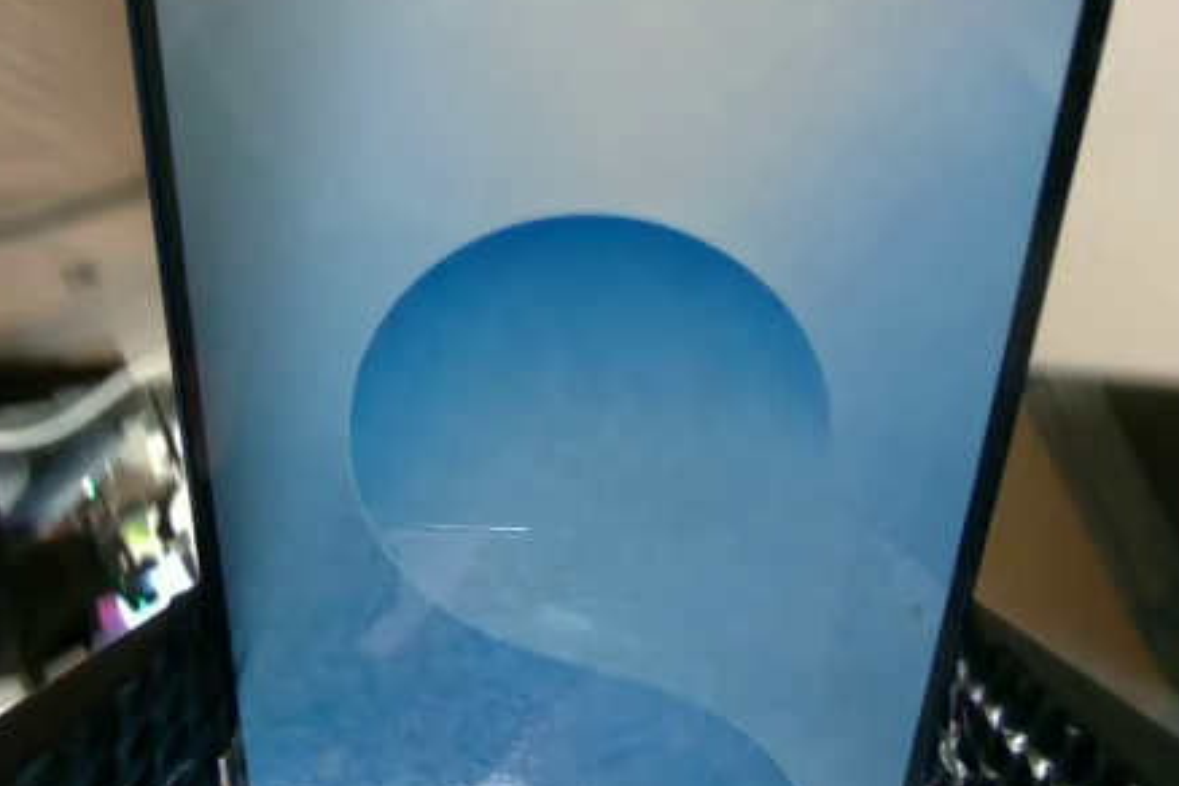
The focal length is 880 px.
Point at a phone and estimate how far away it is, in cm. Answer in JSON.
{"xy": [615, 119], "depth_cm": 6.9}
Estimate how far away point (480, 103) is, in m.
0.069
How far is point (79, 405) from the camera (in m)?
0.563
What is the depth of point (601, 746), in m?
0.090
